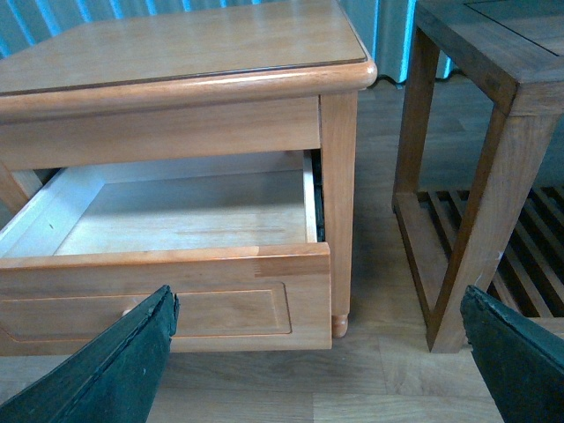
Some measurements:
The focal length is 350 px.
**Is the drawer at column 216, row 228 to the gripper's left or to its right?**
left

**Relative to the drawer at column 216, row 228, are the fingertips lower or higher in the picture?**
lower

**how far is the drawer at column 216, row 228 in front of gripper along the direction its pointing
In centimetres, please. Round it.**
32

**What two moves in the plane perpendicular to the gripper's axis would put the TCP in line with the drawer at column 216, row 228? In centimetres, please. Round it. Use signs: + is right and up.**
(-10, -18)

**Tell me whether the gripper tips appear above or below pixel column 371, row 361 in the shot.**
above

